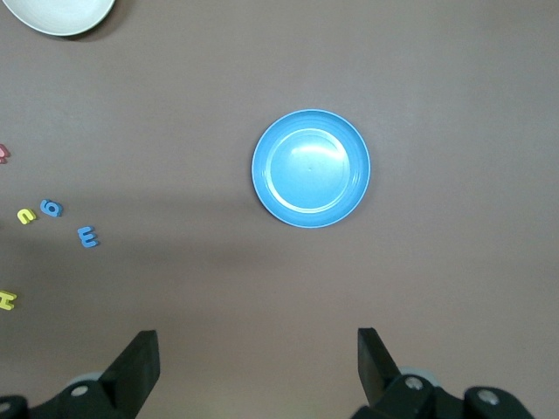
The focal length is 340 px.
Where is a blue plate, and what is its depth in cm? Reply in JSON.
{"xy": [311, 163], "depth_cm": 58.1}
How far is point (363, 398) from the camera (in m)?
0.652
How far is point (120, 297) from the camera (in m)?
0.624
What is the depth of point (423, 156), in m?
0.583
